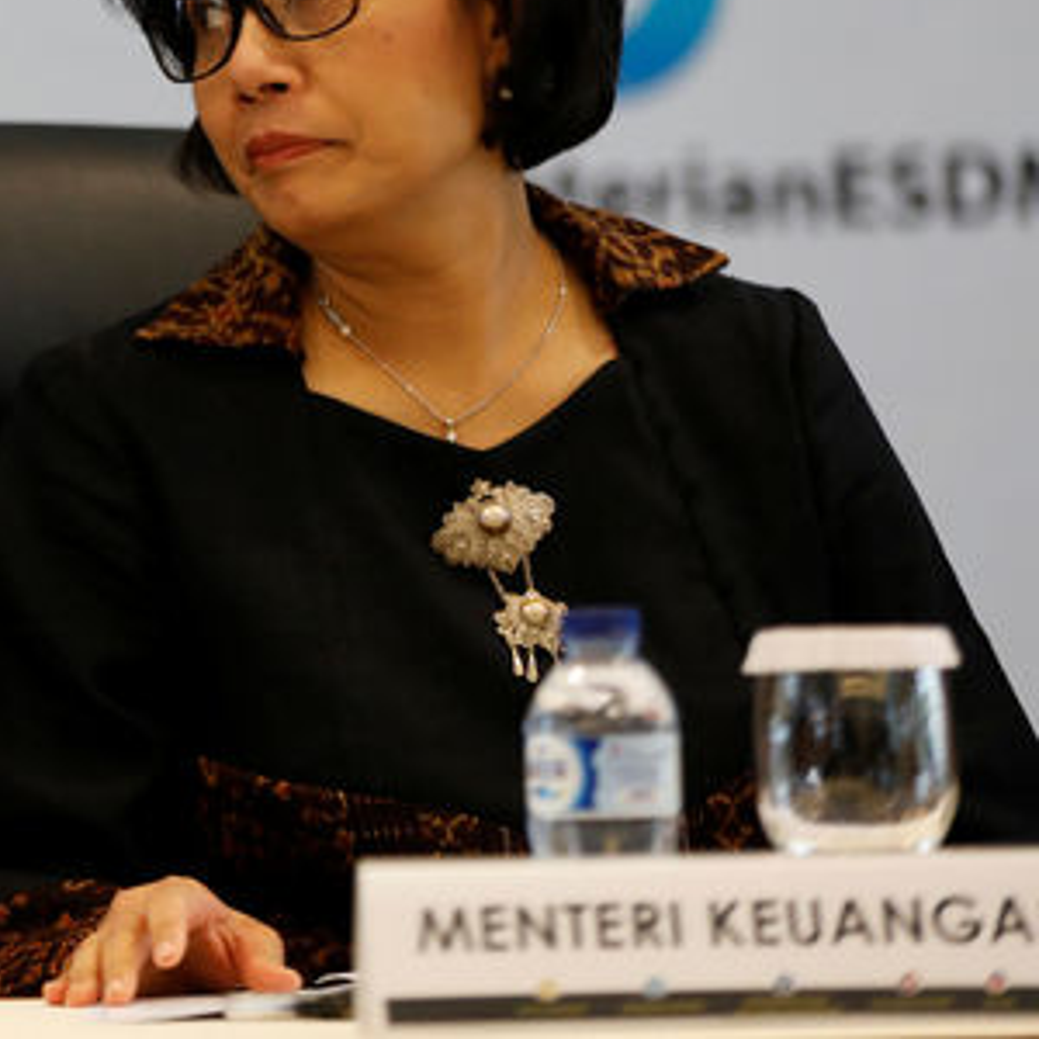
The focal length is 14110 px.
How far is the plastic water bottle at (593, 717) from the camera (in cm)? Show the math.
Endpoints: (597, 607), (605, 856)
Real size ≈ 7.9 cm
Size in the image = √((605 − 597)² + (856 − 607)²) = 249 px
Depth = focal length × real size / size in the image = 14110 × 7.9 / 249 = 447.7 cm
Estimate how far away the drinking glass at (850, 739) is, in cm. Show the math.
Endpoints: (847, 626), (847, 855)
Real size ≈ 7.2 cm
Size in the image = 855 − 626 = 229 px
Depth = focal length × real size / size in the image = 14110 × 7.2 / 229 = 443.6 cm
